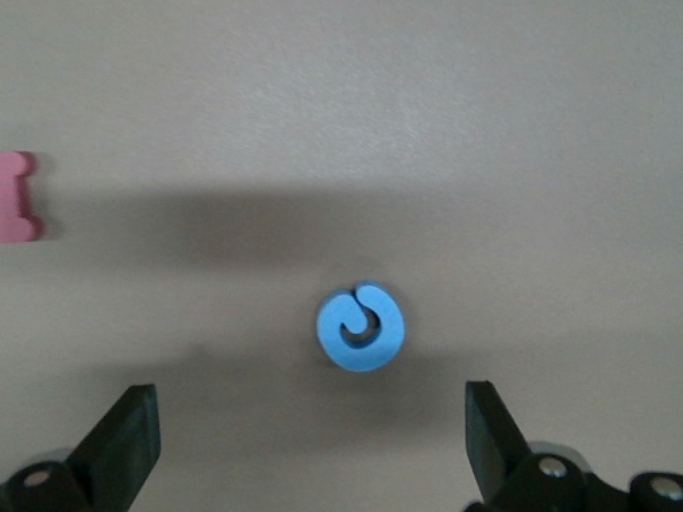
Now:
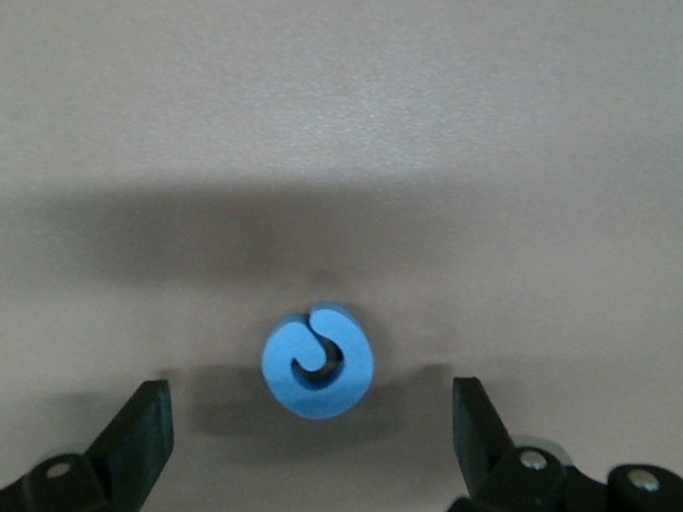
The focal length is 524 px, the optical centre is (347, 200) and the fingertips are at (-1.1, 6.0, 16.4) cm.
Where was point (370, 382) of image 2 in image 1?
[401, 345]
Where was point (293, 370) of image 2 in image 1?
[341, 332]
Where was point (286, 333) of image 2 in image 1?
[337, 302]
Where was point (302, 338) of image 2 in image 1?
[350, 307]
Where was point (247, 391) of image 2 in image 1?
[301, 348]
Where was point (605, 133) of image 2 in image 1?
[596, 158]
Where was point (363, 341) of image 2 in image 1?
[397, 312]
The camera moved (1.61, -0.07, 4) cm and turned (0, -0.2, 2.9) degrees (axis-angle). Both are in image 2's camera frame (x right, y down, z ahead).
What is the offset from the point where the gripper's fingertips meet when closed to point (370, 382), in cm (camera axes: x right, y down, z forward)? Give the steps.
Match in image 1: (401, 345)
Lens distortion: small
Without the rotation = (401, 345) rotated by (0, 0.2, -2.9) degrees = (410, 342)
Parallax in x = 410 - 370 = 40 px
Pixels from centre = 410 - 347 = 63 px
Depth = (focal length * move right - pixels from centre * move ahead) / parallax = (524 * 1.61 - 63 * 4) / 40 = (843.64 - 252) / 40 = 591.64 / 40 = 14.8 cm
Right of the camera = (x - centre x) * depth / focal length = (370 - 347) * 14.8 / 524 = 0.6 cm
Down from the camera = (y - centre y) * depth / focal length = (382 - 200) * 14.8 / 524 = 5.1 cm
Offset = (right, down, depth) - fingertips = (0.6, 5.1, 14.8) - (-1.1, 6.0, 16.4) = (1.7, -0.9, -1.6) cm
Would closing now pinch that exact spot? yes
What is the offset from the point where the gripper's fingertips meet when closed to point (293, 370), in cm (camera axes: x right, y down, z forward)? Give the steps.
Match in image 1: (341, 332)
Lens distortion: small
Without the rotation = (341, 332) rotated by (0, 0.2, -2.9) degrees = (350, 332)
Parallax in x = 350 - 293 = 57 px
Pixels from centre = 350 - 347 = 3 px
Depth = (focal length * move right - pixels from centre * move ahead) / parallax = (524 * 1.61 - 3 * 4) / 57 = (843.64 - 12) / 57 = 831.64 / 57 = 14.6 cm
Right of the camera = (x - centre x) * depth / focal length = (293 - 347) * 14.6 / 524 = -1.5 cm
Down from the camera = (y - centre y) * depth / focal length = (370 - 200) * 14.6 / 524 = 4.7 cm
Offset = (right, down, depth) - fingertips = (-1.5, 4.7, 14.6) - (-1.1, 6.0, 16.4) = (-0.4, -1.3, -1.8) cm
Would closing now pinch that exact spot? maybe
